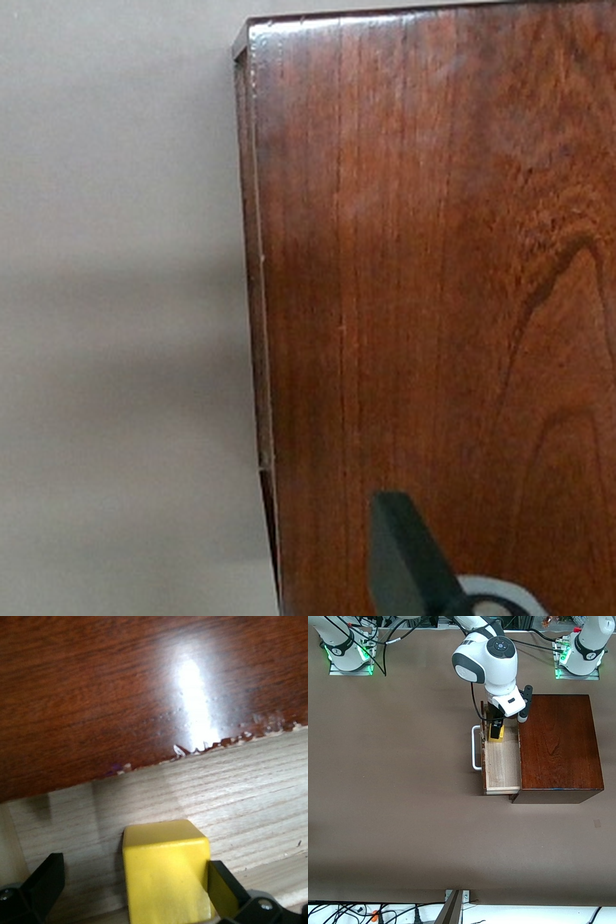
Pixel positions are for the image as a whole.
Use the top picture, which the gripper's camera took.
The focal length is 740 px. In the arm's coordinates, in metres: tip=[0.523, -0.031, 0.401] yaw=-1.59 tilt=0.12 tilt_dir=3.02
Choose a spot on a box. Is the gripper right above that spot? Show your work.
Box: pixel (516, 299)
Spot straight below the gripper: (193, 203)
Error right in the image ≈ 0.163 m
Error up in the image ≈ -0.015 m
Image right, in the arm's axes = (cos(yaw), sin(yaw)) = (cos(-1.59), sin(-1.59)) = (-0.019, -1.000)
Image up, in the arm's axes = (-sin(yaw), cos(yaw)) = (1.000, -0.019)
Move = error right * image right + error up * image up = 0.163 * (-0.019, -1.000) + (-0.015) * (1.000, -0.019) = (-0.018, -0.163) m
Goal = tip + move = (0.523, -0.031) + (-0.018, -0.163) = (0.505, -0.194) m
Distance to move = sqrt((-0.018)^2 + (-0.163)^2) = 0.164 m
Lined up (within 0.02 m)? 0.164 >= 0.02, so no
